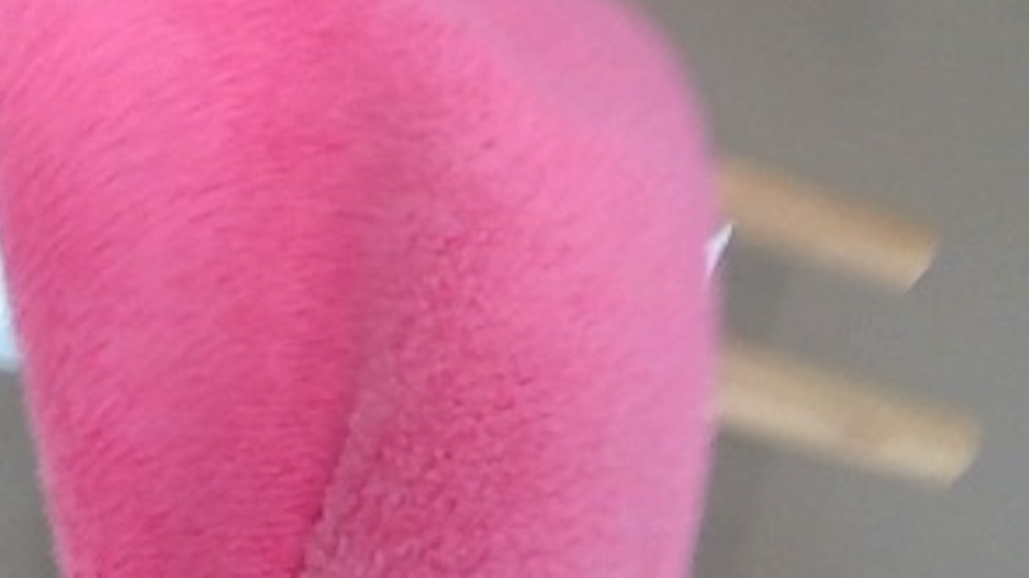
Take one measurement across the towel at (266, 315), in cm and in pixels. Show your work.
True size: about 8.4 cm
Opposite edges: (22, 366), (714, 223)
Size in pixels = sqrt((714 - 22)^2 + (366 - 223)^2) = 707 px
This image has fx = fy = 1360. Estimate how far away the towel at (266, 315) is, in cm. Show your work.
Depth = focal length * true size / size in pixels = 1360 * 8.4 / 707 = 16.2 cm
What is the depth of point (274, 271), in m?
0.163
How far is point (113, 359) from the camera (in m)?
0.160
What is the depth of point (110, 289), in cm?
16.3
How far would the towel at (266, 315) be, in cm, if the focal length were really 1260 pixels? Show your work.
Depth = focal length * true size / size in pixels = 1260 * 8.4 / 707 = 15.0 cm
